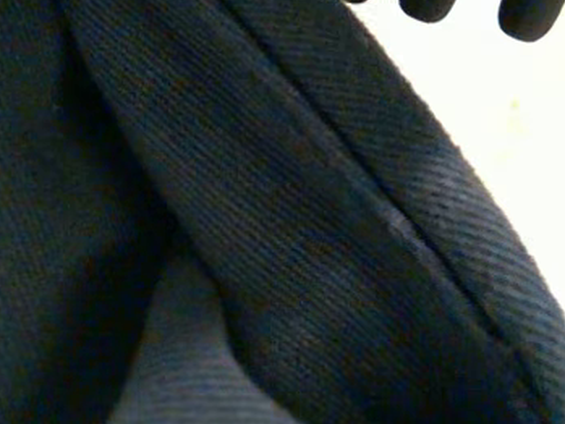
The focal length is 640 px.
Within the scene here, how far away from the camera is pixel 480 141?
2.007 feet

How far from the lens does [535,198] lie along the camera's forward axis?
0.587 metres

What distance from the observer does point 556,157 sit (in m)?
0.578

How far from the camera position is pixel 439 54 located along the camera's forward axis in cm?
63.4

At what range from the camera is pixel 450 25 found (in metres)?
0.630

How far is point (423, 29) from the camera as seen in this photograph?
25.30 inches

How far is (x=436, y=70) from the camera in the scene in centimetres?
63.5
